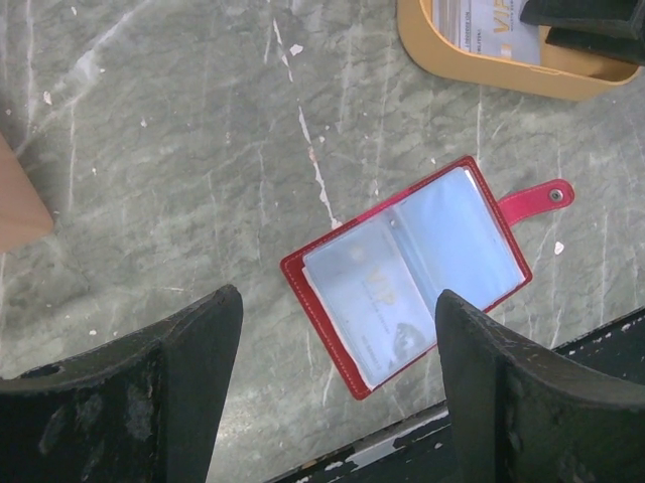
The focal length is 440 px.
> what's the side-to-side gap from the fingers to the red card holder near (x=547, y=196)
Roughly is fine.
For the red card holder: 14 centimetres right.
